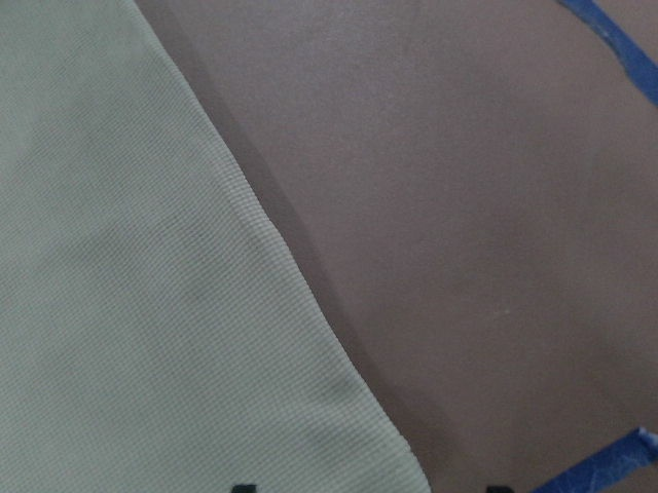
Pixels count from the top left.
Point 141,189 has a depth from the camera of 20.5 cm.
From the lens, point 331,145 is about 19.0 cm away.
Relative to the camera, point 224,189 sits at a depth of 19.5 cm.
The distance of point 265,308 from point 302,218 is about 3.8 cm.
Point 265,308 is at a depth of 18.4 cm.
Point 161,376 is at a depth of 18.9 cm.
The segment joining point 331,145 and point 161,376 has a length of 11.4 cm.
